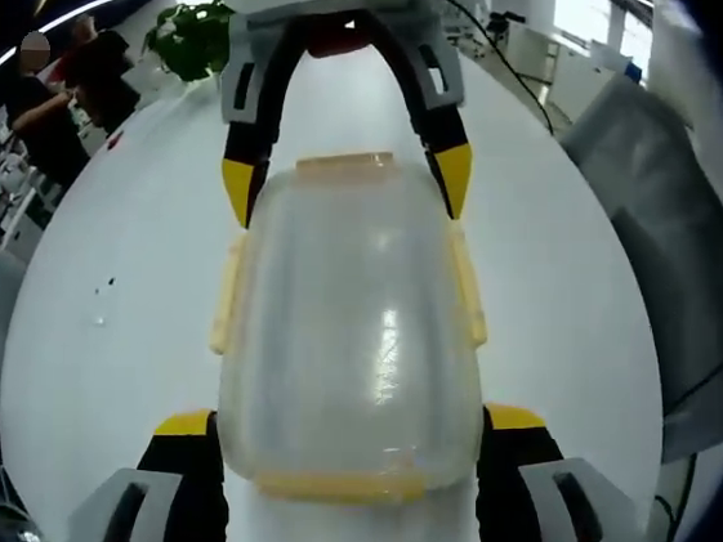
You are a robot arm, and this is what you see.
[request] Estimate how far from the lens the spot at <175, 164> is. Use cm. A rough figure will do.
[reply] 33
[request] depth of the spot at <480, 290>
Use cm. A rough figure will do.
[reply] 19
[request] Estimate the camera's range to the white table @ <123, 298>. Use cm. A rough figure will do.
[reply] 21
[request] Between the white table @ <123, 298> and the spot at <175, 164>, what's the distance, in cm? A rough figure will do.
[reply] 23
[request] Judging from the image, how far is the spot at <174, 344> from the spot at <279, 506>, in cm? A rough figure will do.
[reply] 15
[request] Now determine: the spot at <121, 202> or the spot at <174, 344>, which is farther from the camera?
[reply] spot at <121, 202>
